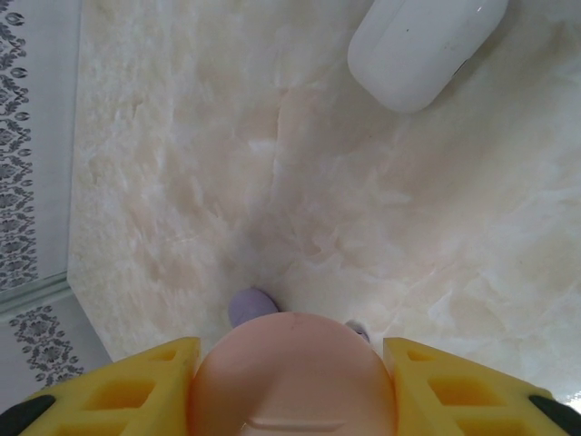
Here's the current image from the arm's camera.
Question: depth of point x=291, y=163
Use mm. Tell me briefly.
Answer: Approximately 220 mm.

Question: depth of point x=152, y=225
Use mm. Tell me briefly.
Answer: Approximately 372 mm.

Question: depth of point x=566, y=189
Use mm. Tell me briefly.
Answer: Approximately 133 mm.

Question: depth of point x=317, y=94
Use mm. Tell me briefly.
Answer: Approximately 194 mm.

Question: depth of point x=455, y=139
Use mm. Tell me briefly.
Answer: Approximately 154 mm.

